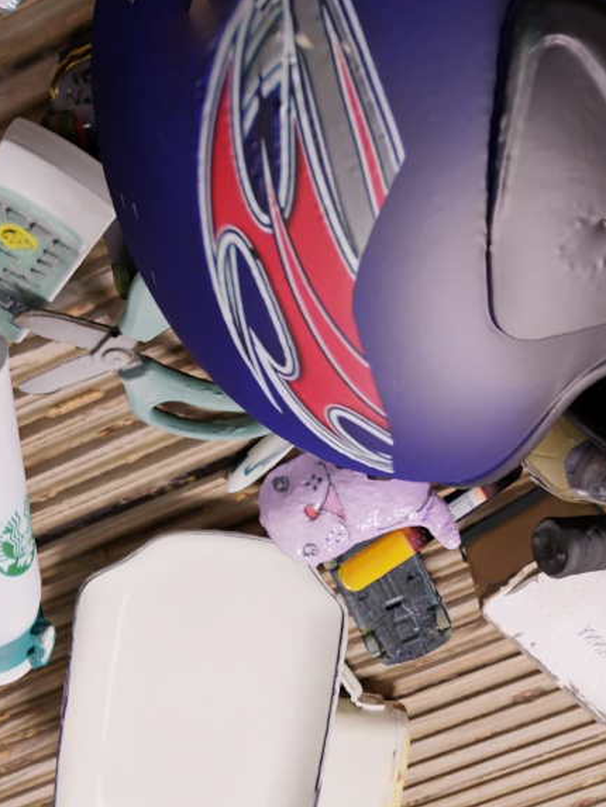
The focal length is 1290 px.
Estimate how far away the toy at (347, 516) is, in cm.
71.8
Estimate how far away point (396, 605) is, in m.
0.756
